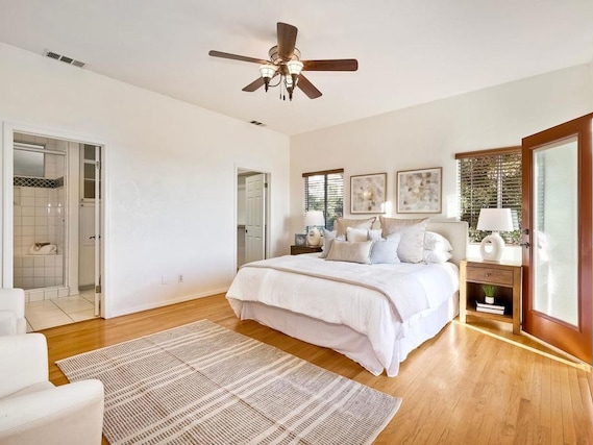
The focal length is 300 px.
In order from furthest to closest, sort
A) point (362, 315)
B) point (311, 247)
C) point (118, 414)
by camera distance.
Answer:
point (311, 247) > point (362, 315) > point (118, 414)

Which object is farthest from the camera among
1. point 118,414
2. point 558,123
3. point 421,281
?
point 558,123

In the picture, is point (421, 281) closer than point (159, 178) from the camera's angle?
Yes

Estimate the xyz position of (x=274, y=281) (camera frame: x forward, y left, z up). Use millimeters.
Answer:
(2860, 210, -569)

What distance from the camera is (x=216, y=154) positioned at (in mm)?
4558

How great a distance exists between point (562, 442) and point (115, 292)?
4.05 meters

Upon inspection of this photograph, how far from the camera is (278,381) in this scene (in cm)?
211

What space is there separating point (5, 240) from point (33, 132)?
1065 millimetres

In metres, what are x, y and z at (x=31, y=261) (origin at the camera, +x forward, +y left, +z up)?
(4.49, 3.95, -0.57)

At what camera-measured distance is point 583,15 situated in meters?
2.27

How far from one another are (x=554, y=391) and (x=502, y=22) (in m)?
2.75

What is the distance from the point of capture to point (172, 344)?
2757 mm

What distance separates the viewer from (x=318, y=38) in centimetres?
260

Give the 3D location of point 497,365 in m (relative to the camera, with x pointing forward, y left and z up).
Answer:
(2.33, -1.59, -1.13)

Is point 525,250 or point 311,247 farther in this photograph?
point 311,247

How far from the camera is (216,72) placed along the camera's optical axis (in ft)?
10.7

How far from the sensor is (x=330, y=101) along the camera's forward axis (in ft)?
13.2

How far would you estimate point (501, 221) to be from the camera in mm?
3097

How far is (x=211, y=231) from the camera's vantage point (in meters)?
4.52

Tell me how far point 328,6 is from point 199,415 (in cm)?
289

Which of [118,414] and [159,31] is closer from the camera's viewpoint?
[118,414]

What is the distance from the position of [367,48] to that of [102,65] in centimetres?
272

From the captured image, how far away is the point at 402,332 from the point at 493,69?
287 cm
